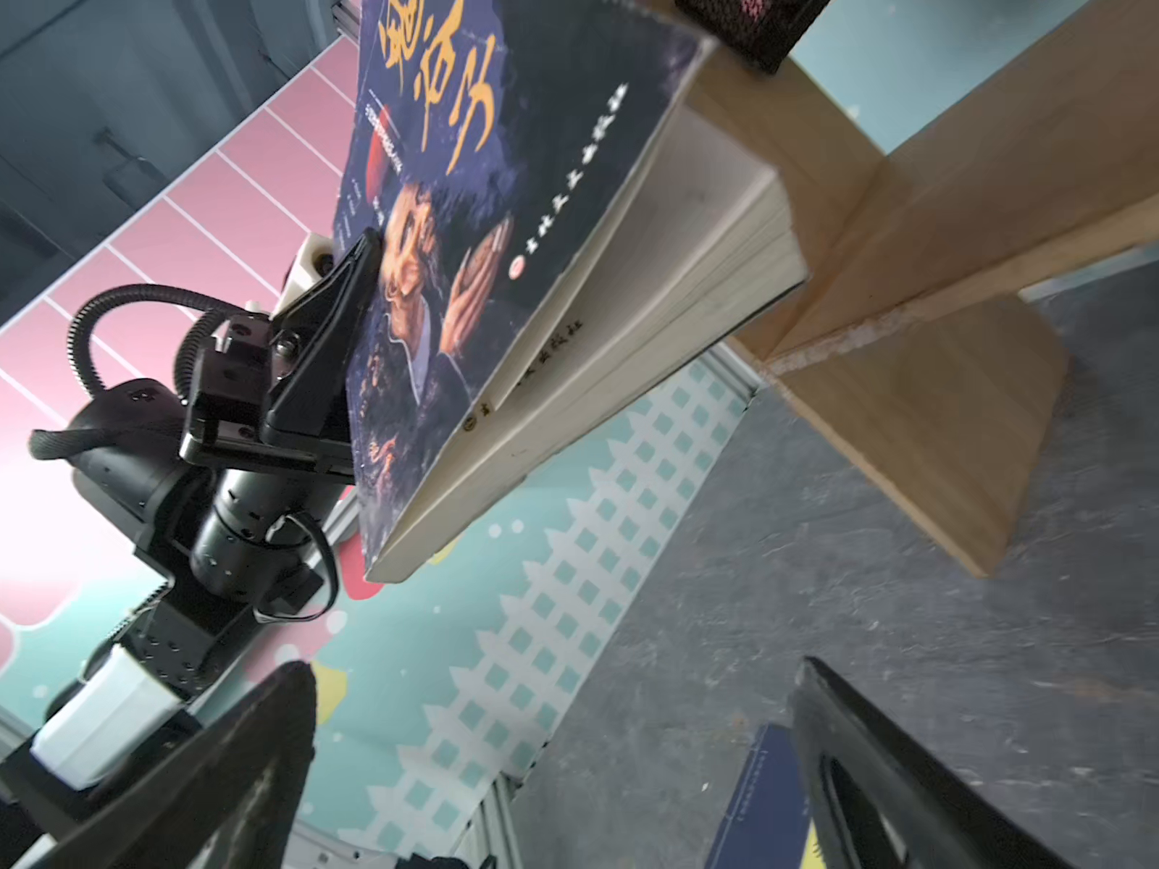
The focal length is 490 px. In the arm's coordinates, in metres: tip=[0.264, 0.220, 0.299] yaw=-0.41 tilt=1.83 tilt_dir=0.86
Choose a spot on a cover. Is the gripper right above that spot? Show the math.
Cover: pixel (514, 98)
Where the gripper would land: below the picture
Offset right in the picture ≈ 0.086 m
Offset up in the picture ≈ 0.034 m
Picture right, in the arm's axes = (cos(yaw), sin(yaw)) = (cos(-0.41), sin(-0.41)) = (0.917, -0.399)
Picture up, in the arm's axes = (-sin(yaw), cos(yaw)) = (0.399, 0.917)
Move = offset right × picture right + offset up × picture up = 0.086 × (0.917, -0.399) + 0.034 × (0.399, 0.917) = (0.092, -0.003) m
Goal = tip + move = (0.264, 0.220) + (0.092, -0.003) = (0.356, 0.217) m
Distance to move = √(0.092² + (-0.003)²) = 0.092 m
Lined up (within 0.02 m)? 0.092 ≥ 0.02, so no
